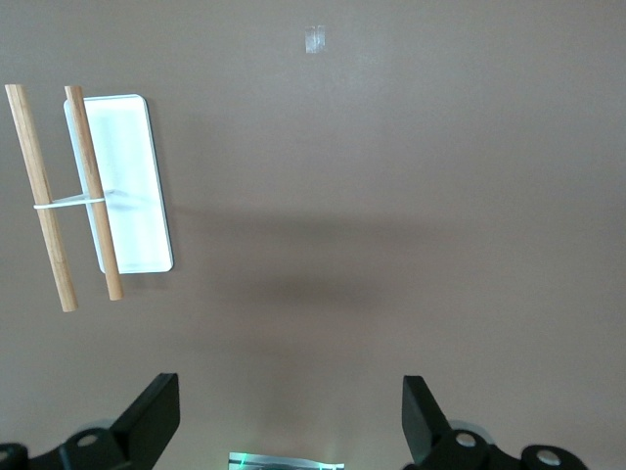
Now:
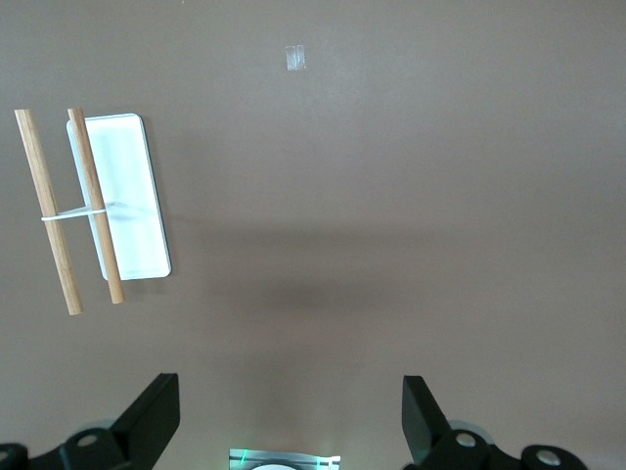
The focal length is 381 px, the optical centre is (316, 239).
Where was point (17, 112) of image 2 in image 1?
[7, 87]
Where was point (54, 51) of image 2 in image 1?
[51, 22]
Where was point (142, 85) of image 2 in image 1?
[147, 64]
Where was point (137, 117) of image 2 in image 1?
[141, 98]
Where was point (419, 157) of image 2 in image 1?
[443, 152]
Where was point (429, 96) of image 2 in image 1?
[458, 86]
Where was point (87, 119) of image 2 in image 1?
[86, 99]
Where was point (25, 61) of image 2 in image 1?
[19, 32]
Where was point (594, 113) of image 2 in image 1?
out of view
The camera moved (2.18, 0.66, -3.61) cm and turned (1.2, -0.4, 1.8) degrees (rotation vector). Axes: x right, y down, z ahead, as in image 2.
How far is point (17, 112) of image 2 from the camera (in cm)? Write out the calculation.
Same point in image 1: (7, 87)
Lens distortion: small
With the camera's turn undone = (7, 87) rotated by (-1.2, 0.4, -1.8) degrees = (9, 107)
Parallax in x = 9 − 17 = -8 px, too small to triangulate
Estimated depth ≈ 40.7 cm
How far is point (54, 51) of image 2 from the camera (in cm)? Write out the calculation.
Same point in image 1: (51, 22)
Lens distortion: small
With the camera's turn undone = (51, 22) rotated by (-1.2, 0.4, -1.8) degrees = (51, 42)
Parallax in y = 42 − 51 = -9 px, too small to triangulate
Estimated depth ≈ 51.5 cm
